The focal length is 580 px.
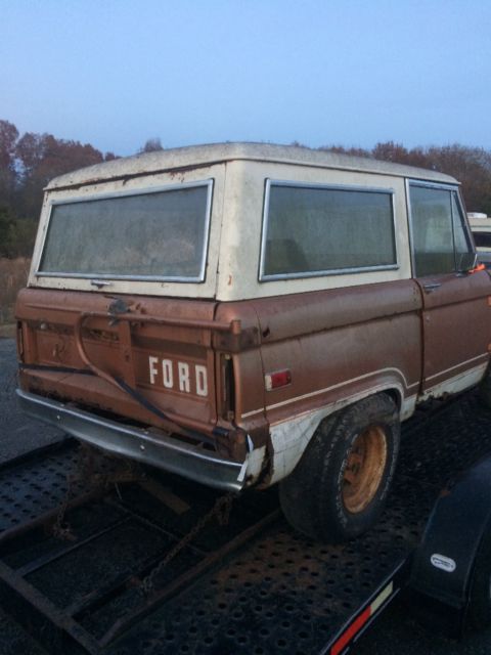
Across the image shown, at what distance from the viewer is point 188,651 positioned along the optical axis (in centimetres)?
204

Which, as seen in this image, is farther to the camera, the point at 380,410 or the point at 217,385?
the point at 380,410

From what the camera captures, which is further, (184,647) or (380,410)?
(380,410)

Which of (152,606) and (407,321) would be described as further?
(407,321)

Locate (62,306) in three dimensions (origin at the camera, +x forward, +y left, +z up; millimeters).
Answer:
(3082, 973, 112)

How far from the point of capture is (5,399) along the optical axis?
654 centimetres

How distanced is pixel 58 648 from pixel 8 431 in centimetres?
373

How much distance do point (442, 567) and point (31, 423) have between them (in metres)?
4.32

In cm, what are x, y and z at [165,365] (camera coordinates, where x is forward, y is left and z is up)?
(270, 37, -18)

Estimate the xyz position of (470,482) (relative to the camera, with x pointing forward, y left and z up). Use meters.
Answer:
(2.76, -1.07, -0.74)

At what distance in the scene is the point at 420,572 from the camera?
258cm

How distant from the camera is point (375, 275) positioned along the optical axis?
323 centimetres

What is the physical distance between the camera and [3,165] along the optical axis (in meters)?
38.9

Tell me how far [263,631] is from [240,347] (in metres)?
1.07

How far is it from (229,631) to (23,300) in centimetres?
217

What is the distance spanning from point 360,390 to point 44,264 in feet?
6.66

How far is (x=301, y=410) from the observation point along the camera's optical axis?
260 cm

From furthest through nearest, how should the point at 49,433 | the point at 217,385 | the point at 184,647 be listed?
1. the point at 49,433
2. the point at 217,385
3. the point at 184,647

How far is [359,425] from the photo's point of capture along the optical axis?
2811 mm

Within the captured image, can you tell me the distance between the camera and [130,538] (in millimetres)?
2949

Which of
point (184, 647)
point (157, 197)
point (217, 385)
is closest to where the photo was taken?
point (184, 647)

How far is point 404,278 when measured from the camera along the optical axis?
3.44m

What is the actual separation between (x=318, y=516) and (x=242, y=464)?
55 centimetres
